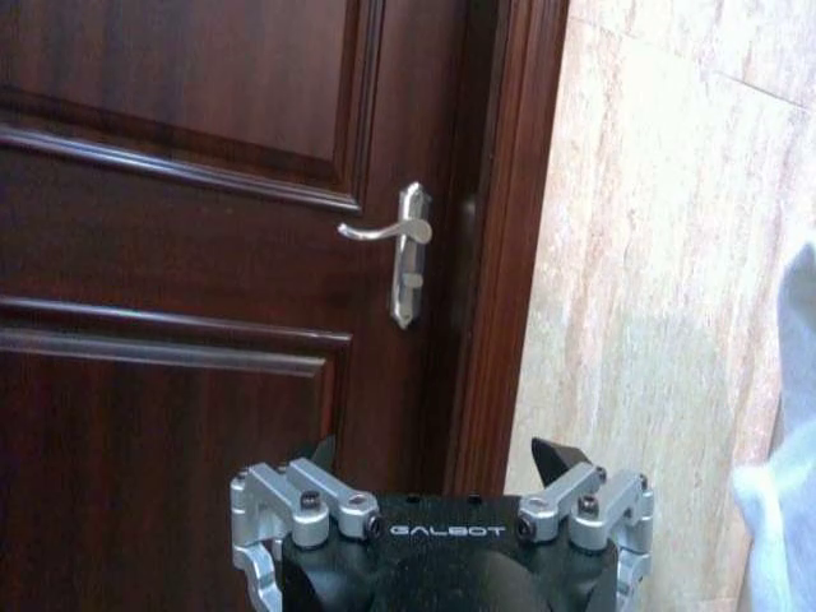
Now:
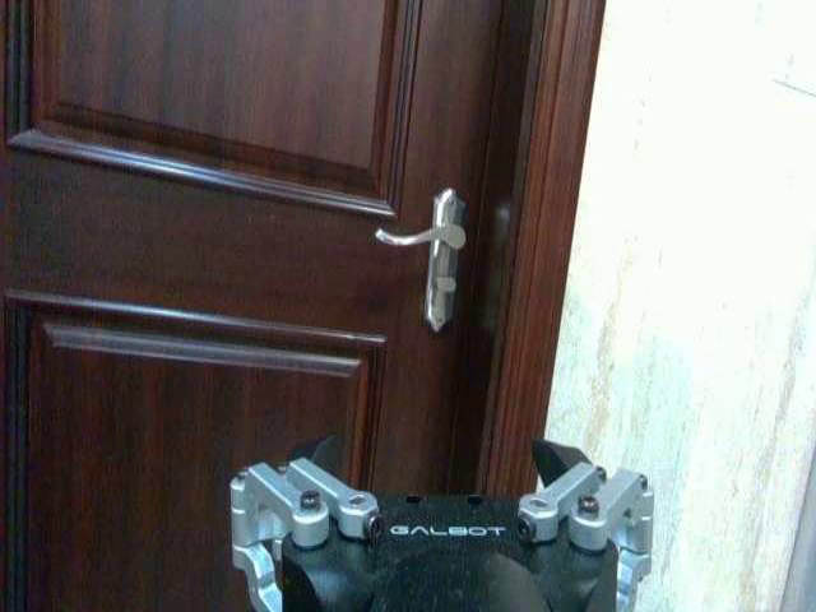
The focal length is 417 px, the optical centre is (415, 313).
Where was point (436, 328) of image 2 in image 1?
[403, 325]
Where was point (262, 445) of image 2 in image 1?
[222, 449]
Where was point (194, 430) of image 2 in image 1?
[148, 435]
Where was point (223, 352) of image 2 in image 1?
[178, 353]
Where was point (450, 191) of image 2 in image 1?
[416, 185]
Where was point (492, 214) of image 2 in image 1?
[459, 208]
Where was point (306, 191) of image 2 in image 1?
[266, 184]
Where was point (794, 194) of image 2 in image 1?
[753, 190]
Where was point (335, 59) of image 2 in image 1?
[295, 46]
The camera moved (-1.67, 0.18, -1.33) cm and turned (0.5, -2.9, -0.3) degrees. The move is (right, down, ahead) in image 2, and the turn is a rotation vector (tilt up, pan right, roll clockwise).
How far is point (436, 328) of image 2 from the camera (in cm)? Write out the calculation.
Match in image 1: (403, 325)
Lens distortion: small
Corrected for the turn = (403, 325) rotated by (-0.5, 2.9, 0.3) degrees = (424, 329)
Disparity in x = 424 - 436 = -12 px
Pixels from centre = 424 - 415 = 9 px
Depth = (focal length · move right - pixels from centre · move ahead) / disparity = (417 · (-1.67) - 9 · (-1.33)) / (-12) = (-696.39 - (-11.97)) / (-12) = -684.42 / (-12) = 57.0 cm
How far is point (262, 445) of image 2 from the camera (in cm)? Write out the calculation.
Match in image 1: (222, 449)
Lens distortion: small, but non-square pixels can throw off triangulation
Depth ≈ 55.7 cm
